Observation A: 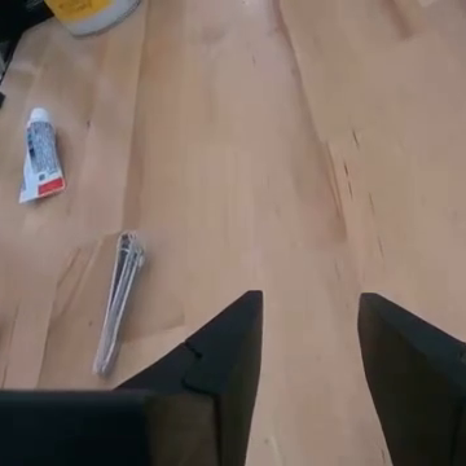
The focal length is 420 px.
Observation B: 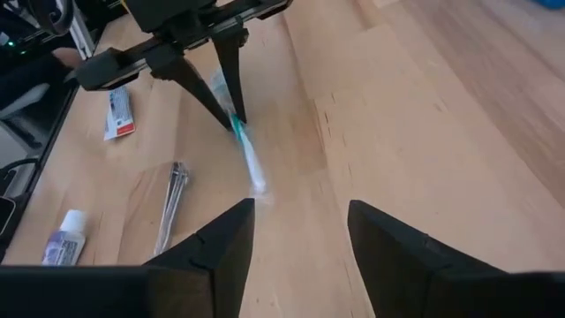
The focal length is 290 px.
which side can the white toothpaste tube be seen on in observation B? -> Left
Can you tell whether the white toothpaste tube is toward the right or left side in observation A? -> Left
